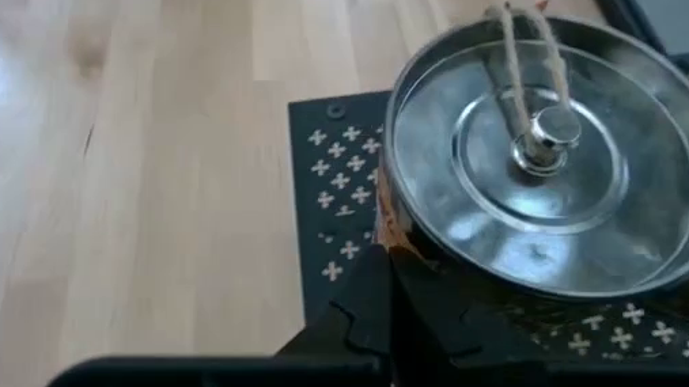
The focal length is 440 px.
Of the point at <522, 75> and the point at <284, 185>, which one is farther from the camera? The point at <284, 185>.
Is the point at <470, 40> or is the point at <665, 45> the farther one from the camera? The point at <665, 45>.
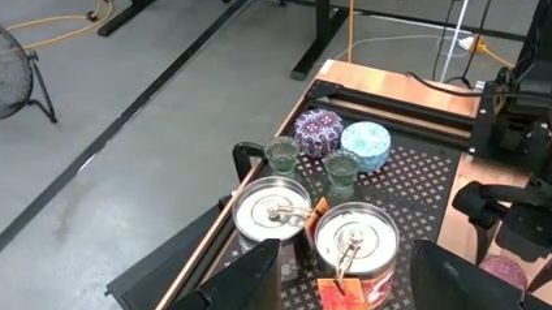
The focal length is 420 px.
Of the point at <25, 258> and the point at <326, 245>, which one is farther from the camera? The point at <25, 258>.
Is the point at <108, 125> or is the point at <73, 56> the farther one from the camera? The point at <73, 56>.
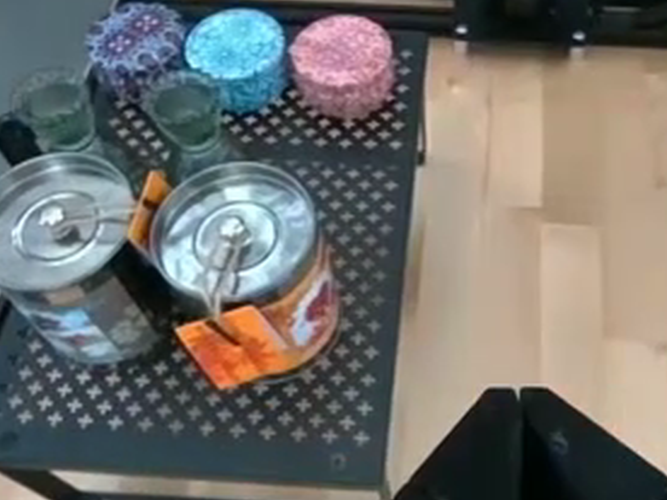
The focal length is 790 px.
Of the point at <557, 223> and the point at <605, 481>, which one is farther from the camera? The point at <557, 223>.
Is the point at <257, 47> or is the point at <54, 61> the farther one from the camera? The point at <54, 61>.
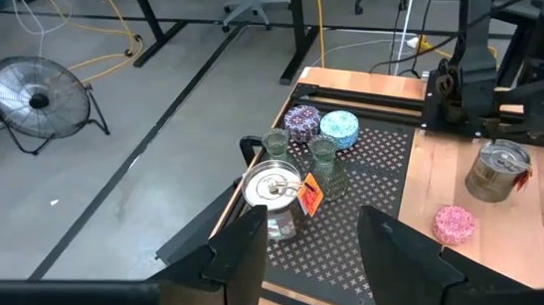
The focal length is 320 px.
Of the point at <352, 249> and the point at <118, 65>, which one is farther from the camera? The point at <118, 65>.
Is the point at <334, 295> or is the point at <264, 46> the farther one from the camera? The point at <264, 46>.
